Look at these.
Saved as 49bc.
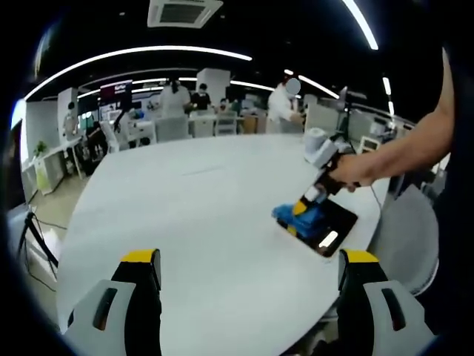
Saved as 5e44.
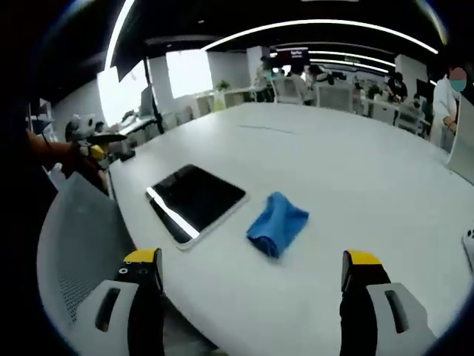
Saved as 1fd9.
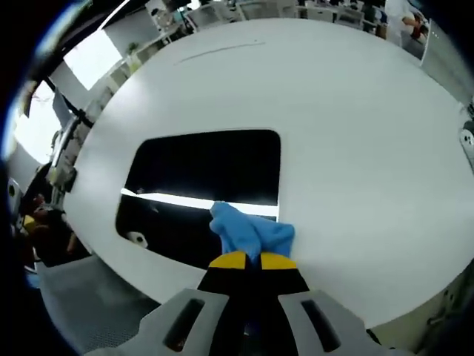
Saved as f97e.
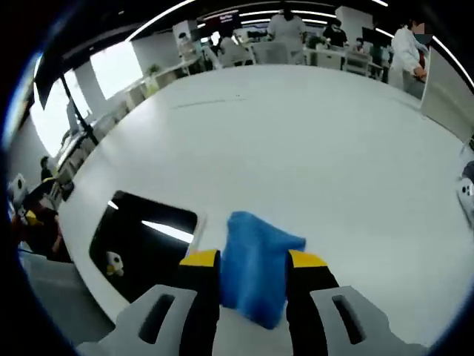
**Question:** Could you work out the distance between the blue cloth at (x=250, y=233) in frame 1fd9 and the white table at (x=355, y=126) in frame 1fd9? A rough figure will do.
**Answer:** 19 cm

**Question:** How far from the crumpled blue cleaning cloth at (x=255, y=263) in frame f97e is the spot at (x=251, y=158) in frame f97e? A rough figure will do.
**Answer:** 16 cm

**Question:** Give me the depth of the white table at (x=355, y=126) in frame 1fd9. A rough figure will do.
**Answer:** 16 cm

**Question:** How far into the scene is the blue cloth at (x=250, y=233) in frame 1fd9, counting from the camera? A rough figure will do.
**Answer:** 11 cm

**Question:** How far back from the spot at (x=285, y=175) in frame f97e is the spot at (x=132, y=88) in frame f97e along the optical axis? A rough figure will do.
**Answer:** 281 cm

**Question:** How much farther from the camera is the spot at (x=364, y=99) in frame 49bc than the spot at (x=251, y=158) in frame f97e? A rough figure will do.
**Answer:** 337 cm

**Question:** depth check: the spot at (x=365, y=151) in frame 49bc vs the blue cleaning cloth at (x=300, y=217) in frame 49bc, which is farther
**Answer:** the spot at (x=365, y=151) in frame 49bc

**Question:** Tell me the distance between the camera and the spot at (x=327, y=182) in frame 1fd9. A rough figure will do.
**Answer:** 15 cm

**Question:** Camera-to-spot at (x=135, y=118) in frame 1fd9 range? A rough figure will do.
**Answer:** 27 cm

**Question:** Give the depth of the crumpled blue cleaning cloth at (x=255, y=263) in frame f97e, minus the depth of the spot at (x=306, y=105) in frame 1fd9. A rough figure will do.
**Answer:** -7 cm

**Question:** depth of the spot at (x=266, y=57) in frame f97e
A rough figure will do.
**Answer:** 128 cm

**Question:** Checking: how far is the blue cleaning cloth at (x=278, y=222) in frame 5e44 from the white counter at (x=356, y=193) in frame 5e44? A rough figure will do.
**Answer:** 19 cm

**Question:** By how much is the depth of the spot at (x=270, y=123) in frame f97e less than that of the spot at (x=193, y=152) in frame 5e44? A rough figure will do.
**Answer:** 20 cm

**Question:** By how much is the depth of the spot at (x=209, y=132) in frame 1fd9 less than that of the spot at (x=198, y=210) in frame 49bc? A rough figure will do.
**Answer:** 20 cm

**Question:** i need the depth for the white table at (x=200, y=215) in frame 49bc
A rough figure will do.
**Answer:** 38 cm

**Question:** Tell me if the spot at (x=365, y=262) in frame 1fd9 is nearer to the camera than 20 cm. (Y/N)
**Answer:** Y

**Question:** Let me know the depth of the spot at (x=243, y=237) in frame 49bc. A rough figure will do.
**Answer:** 33 cm

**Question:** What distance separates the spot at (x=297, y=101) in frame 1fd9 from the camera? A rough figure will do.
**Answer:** 20 cm

